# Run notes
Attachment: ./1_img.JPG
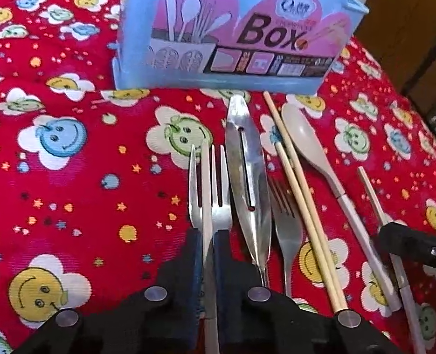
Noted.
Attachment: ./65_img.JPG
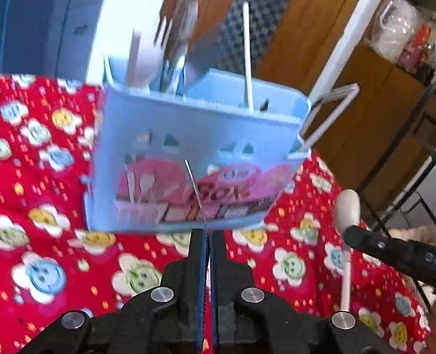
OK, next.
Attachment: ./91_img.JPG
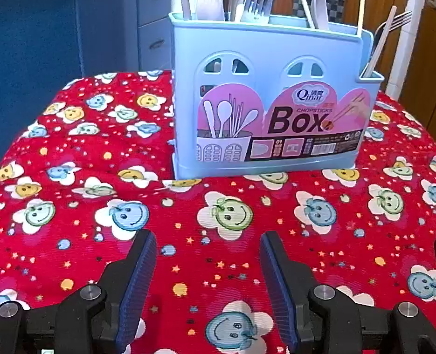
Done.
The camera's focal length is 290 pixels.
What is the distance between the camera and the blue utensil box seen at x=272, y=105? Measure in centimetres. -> Approximately 20.5 centimetres
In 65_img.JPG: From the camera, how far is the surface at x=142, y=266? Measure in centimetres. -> Approximately 21.0 centimetres
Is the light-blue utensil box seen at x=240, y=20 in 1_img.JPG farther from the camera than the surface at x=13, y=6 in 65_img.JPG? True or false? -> False
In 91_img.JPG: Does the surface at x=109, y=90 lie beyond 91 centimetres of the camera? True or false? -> False
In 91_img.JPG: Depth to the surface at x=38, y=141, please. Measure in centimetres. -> Approximately 28.2 centimetres
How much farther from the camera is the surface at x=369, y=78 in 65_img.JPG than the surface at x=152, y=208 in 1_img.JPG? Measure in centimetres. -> 88.5 centimetres
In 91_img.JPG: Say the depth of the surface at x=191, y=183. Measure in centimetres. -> Approximately 23.3 centimetres
